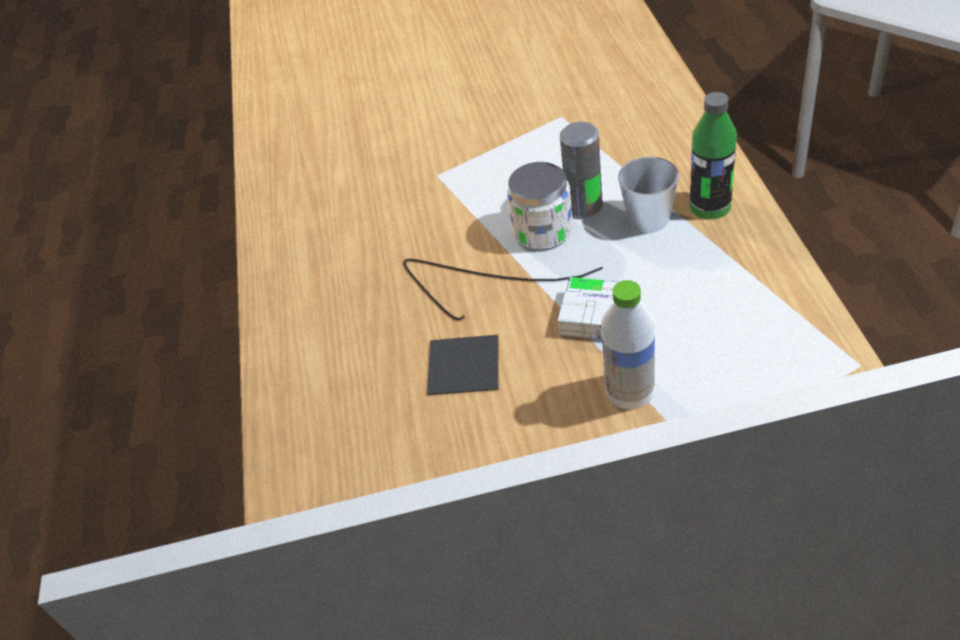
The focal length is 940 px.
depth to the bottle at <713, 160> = 1.2 m
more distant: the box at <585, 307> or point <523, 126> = Point <523, 126>
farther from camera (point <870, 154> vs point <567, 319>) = Point <870, 154>
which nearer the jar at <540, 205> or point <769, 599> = Point <769, 599>
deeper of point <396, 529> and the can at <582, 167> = The can at <582, 167>
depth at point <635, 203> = 1.3 m
